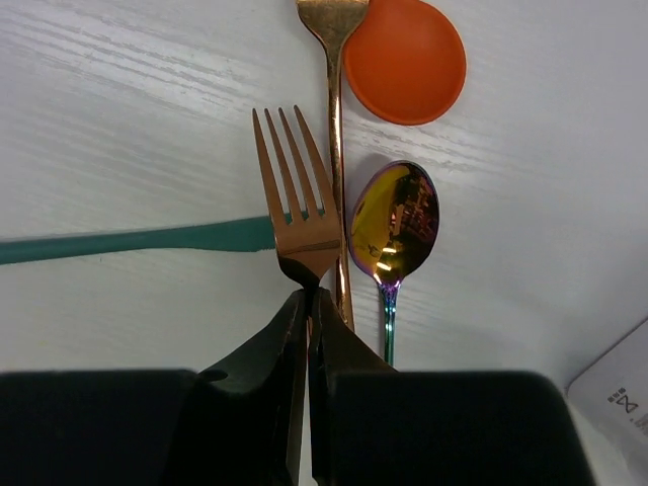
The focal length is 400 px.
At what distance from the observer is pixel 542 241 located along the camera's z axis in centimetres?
16.9

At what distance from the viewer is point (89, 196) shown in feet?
0.485

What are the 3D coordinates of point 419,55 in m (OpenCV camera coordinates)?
(0.031, -0.063, 0.131)

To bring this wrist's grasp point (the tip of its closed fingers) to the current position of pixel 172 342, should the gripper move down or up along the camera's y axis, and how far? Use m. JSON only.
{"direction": "down", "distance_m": 0.022}

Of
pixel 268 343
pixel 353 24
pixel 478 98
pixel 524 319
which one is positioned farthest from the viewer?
pixel 524 319

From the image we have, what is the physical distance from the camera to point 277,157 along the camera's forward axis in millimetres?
138

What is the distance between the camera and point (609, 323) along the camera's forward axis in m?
0.185

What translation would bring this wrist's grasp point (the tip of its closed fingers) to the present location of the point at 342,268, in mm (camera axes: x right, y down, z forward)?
(12, -10, 9)

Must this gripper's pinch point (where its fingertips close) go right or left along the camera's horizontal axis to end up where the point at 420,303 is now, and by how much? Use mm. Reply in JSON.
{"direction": "right", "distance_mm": 46}

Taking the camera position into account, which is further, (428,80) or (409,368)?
(409,368)

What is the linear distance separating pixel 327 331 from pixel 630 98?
0.497ft

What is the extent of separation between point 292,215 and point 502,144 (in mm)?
88

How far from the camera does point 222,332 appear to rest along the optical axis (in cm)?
16.9

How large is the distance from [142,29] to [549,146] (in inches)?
6.12

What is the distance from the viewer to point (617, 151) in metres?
0.160

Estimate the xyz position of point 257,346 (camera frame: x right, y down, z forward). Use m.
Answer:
(-0.016, 0.023, 0.091)

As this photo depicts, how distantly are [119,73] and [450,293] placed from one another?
0.152 metres

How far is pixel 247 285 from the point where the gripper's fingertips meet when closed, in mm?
31

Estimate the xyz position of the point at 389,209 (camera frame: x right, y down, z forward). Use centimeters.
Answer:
(2.2, -1.3, 13.9)

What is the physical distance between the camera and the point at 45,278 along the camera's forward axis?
0.512 feet

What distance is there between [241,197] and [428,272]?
8.3 centimetres

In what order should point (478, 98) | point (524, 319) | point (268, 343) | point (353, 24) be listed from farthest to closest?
point (524, 319)
point (478, 98)
point (353, 24)
point (268, 343)

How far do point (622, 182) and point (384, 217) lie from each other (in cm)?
10.7

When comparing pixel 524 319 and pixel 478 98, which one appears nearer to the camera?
pixel 478 98

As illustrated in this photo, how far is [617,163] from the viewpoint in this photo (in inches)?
6.35

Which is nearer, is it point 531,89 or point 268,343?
point 268,343

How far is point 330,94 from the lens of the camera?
0.140m
